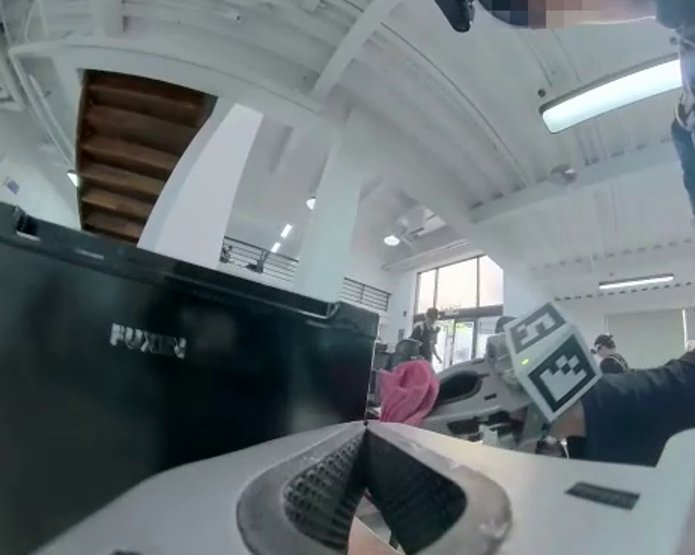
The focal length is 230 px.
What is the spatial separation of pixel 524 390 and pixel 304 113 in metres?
1.865

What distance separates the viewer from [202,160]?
127.5 centimetres

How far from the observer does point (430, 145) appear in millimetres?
1787

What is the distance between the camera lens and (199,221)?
1.818 meters

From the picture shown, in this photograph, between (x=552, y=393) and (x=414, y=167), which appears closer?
(x=552, y=393)

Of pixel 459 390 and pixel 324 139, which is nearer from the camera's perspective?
pixel 459 390

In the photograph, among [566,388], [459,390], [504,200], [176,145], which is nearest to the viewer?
[566,388]

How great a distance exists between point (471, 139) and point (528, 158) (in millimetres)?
542

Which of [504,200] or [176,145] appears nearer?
[176,145]

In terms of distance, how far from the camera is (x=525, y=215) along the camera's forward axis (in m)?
2.172

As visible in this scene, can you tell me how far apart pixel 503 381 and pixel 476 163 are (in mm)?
2228

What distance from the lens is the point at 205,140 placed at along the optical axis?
123.5 centimetres

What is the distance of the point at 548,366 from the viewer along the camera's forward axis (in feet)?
0.426

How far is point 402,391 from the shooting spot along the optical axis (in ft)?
0.665

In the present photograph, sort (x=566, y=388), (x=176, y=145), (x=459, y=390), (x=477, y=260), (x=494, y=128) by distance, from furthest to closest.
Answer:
(x=477, y=260) > (x=176, y=145) > (x=494, y=128) > (x=459, y=390) > (x=566, y=388)

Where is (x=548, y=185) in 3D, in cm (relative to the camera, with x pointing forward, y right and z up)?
(158.3, 176.8, 89.4)

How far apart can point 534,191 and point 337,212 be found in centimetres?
185.9

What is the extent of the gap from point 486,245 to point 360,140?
1899 millimetres

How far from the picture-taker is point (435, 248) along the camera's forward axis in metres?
6.670

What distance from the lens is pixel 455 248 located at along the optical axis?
6.396 metres

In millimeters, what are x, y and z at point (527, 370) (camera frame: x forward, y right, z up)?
(136, 139, -68)

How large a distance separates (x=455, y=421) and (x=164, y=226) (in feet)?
4.796

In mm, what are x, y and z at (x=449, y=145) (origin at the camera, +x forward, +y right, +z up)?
(1730, 836, 1150)
